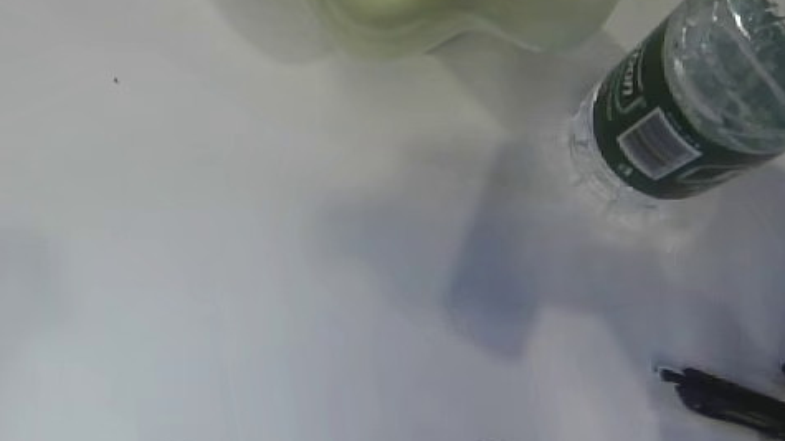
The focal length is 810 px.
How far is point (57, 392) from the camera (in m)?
0.310
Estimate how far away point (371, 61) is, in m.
0.343
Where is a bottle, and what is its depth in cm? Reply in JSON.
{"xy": [736, 80], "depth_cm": 23.8}
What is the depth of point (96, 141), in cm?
32.8
